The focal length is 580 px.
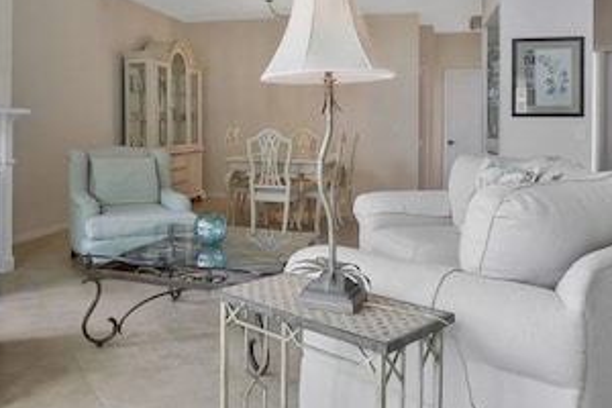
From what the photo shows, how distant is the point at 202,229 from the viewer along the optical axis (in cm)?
311

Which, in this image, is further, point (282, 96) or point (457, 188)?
point (282, 96)

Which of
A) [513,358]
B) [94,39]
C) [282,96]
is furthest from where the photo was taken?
[282,96]

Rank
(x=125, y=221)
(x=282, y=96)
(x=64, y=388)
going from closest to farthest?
(x=64, y=388)
(x=125, y=221)
(x=282, y=96)

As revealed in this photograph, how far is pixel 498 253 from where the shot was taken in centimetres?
170

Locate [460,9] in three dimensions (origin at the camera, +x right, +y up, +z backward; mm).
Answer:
(1712, 2233, -6650)

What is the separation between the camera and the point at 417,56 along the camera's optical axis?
715cm

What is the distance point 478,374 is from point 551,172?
1271 millimetres

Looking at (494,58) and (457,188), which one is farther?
(494,58)

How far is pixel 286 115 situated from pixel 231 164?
1.95 metres

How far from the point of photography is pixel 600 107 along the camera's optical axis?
6.28 metres

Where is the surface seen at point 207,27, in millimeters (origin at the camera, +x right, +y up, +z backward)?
(-1365, 2426, -7607)

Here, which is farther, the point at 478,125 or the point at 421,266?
the point at 478,125

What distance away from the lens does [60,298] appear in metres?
3.50

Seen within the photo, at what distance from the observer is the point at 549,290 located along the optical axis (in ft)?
5.33

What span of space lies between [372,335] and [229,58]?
22.1 ft

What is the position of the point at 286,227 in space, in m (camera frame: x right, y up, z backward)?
(-0.21, -0.19, -5.46)

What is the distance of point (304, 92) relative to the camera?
756cm

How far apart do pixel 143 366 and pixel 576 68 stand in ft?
12.4

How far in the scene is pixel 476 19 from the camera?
7.11 meters

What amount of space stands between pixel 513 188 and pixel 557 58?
3.29m

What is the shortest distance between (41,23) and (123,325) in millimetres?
3035

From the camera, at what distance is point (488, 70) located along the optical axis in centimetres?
547
